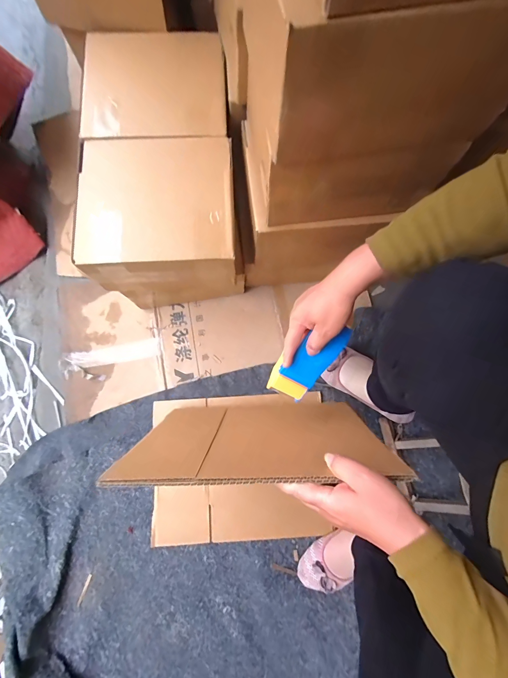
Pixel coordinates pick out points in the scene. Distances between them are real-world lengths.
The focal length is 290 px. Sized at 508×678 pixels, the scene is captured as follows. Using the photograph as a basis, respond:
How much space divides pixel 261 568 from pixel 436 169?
0.79 m

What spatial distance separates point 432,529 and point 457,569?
32 millimetres

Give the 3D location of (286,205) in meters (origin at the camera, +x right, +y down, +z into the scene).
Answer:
(0.049, -0.205, 0.446)

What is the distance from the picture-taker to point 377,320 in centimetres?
70.6

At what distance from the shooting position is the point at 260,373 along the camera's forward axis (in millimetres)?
699

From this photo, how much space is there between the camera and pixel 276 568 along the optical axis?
2.032 ft

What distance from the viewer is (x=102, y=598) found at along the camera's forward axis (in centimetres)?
61.2

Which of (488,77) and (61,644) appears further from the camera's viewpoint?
(61,644)

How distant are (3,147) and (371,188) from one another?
3.118ft

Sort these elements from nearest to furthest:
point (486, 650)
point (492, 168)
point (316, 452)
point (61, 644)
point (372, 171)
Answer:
point (486, 650) < point (492, 168) < point (372, 171) < point (316, 452) < point (61, 644)

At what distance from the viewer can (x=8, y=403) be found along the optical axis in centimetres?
72.7

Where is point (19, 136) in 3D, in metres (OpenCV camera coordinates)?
(-0.749, -0.644, 0.928)

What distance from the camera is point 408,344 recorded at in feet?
1.17

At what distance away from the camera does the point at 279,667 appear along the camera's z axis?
0.60m

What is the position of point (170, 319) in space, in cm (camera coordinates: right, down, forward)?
(-21.0, -5.0, 73.2)

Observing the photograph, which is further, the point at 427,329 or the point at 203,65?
the point at 203,65

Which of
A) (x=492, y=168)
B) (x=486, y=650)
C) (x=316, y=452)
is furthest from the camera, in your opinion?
(x=316, y=452)

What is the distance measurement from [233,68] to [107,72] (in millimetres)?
262

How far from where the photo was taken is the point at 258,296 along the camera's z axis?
74.2 centimetres

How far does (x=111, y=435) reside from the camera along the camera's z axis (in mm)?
675

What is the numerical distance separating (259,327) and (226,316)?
89mm

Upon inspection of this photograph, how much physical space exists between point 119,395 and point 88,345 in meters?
0.15

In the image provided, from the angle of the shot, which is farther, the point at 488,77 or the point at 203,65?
the point at 203,65
